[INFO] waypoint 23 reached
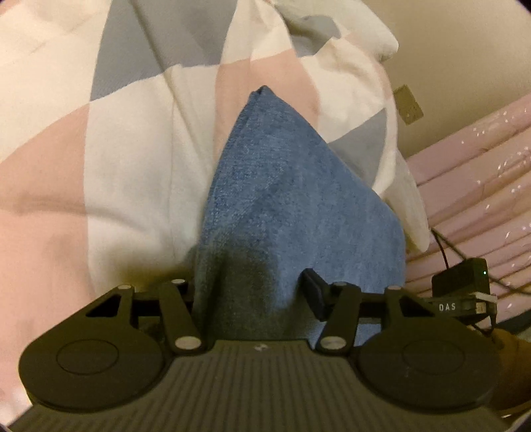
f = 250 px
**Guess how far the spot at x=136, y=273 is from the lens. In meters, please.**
0.112 meters

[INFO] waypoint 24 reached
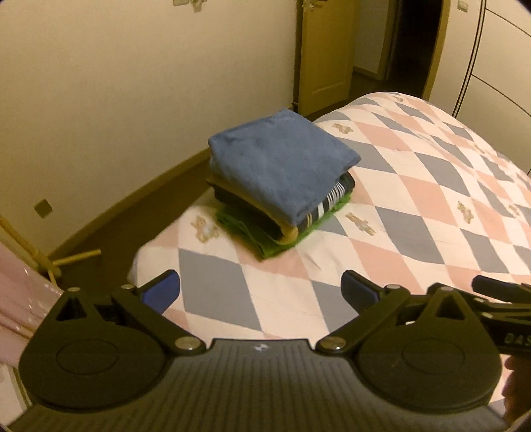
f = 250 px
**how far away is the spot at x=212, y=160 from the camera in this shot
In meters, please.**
0.474 meters

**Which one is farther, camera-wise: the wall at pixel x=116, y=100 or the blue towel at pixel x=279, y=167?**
the wall

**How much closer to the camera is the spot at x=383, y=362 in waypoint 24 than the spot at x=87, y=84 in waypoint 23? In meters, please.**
0.050 meters

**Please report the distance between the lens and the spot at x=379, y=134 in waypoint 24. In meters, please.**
0.748 meters

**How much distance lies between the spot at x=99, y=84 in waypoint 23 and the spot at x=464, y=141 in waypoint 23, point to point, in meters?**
1.005 meters

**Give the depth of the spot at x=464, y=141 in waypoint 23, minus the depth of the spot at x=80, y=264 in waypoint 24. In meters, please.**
-0.415 meters

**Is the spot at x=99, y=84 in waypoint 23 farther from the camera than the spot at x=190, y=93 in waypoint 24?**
no

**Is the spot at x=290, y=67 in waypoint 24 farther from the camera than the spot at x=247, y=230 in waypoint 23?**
yes

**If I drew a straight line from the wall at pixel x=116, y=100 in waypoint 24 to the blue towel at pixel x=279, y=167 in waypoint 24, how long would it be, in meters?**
0.947 meters

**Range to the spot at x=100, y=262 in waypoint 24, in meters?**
1.099 meters

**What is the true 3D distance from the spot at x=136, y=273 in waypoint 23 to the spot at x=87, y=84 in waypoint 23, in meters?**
0.110 meters

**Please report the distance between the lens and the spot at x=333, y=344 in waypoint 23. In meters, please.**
0.063 meters

